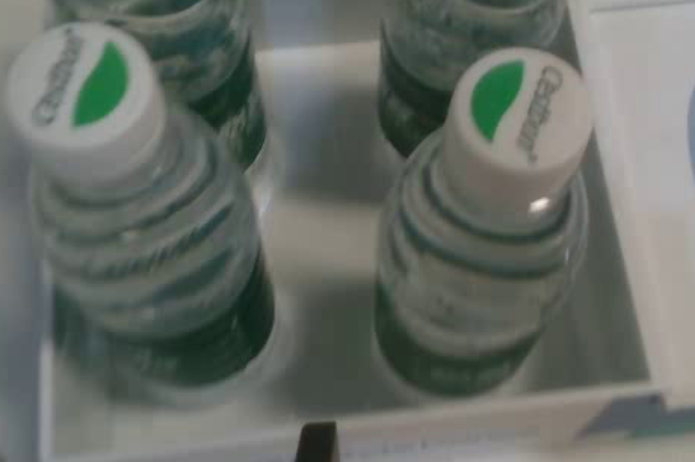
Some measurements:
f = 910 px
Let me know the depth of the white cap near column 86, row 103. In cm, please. Approximately 19.2 centimeters.
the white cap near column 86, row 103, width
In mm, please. Roughly 31 millimeters.
